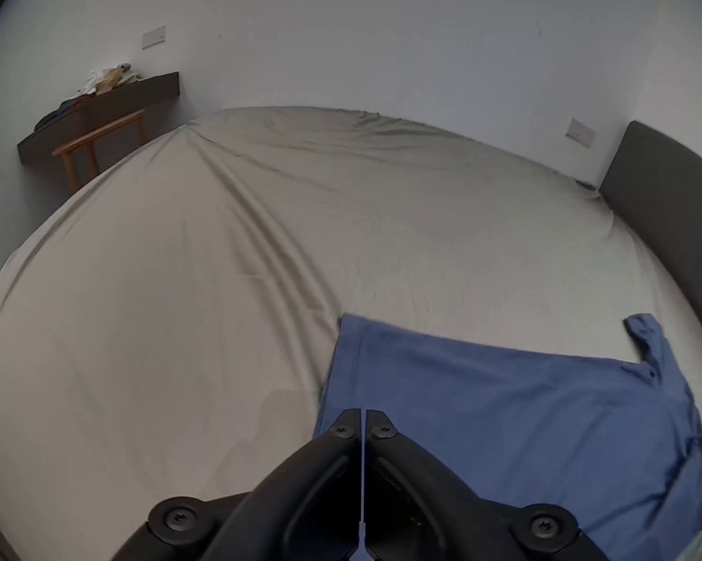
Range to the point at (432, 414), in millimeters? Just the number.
186

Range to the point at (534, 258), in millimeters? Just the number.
368

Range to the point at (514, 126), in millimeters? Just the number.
915

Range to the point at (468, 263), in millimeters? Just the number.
332

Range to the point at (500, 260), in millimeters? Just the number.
350

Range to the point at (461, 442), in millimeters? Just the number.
170

